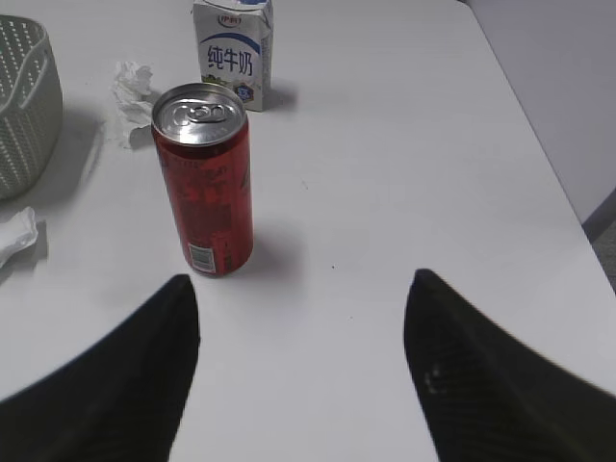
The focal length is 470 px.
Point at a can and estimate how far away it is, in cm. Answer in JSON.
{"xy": [199, 119], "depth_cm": 25.6}
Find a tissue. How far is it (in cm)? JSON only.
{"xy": [131, 79], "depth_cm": 44.9}
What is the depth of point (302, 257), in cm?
36.7
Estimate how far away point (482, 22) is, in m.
0.586
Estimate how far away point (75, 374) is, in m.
0.077
